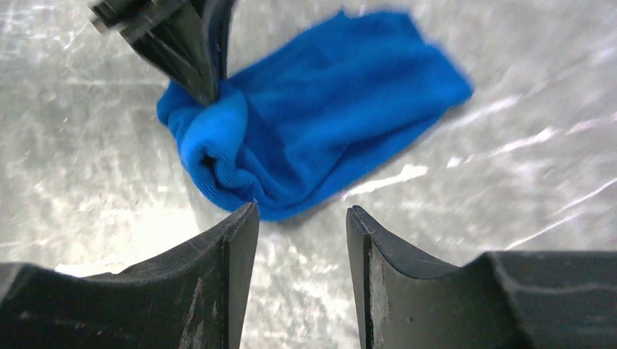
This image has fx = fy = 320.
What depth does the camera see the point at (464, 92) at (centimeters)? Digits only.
27.0

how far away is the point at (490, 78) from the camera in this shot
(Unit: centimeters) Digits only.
28.8

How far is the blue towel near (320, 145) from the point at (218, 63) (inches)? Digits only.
4.2

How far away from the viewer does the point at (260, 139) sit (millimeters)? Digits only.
257

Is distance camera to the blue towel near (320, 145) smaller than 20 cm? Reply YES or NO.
NO

